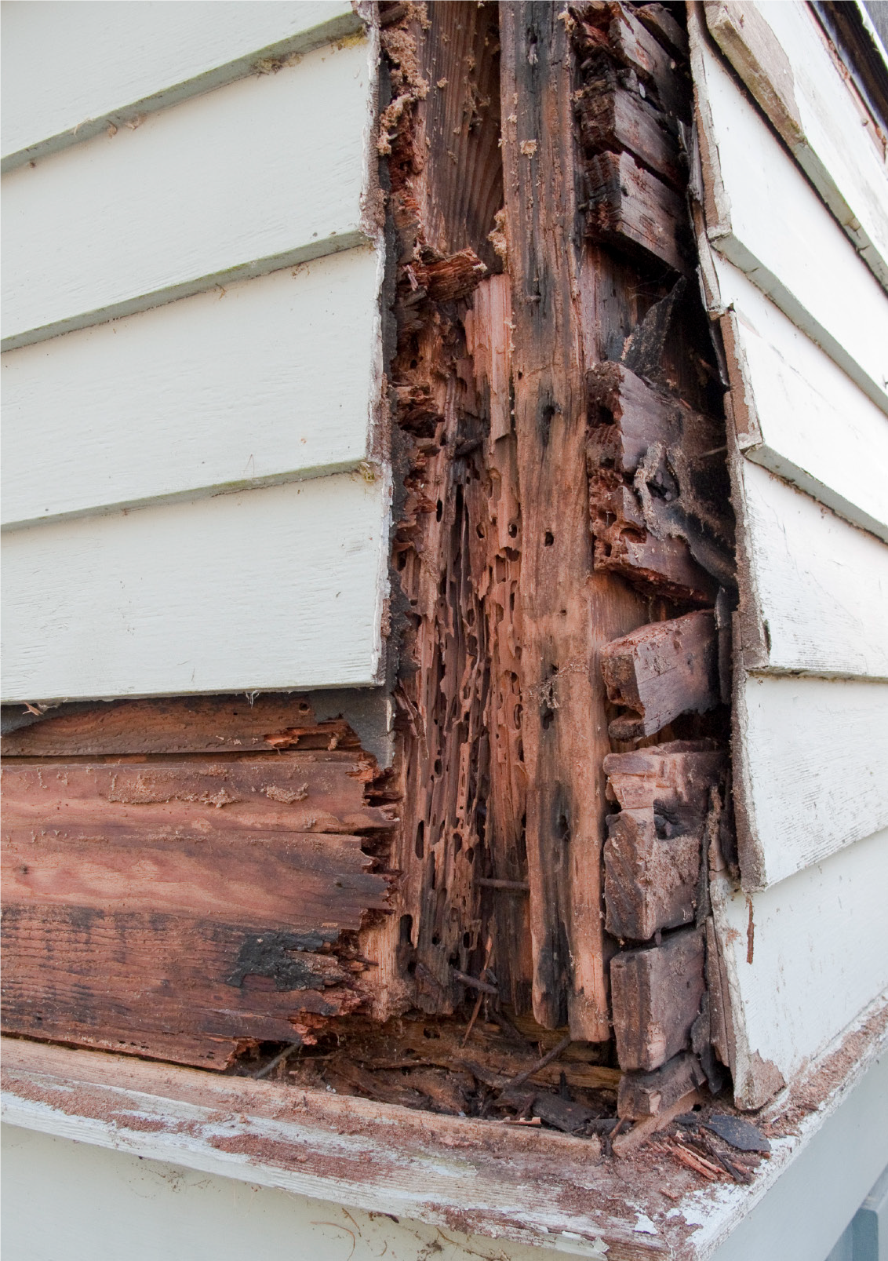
need width of the broken wood fragment at (x=649, y=876)
Give it in m. Tell me briefly.
About 0.06 m, judging by the image.
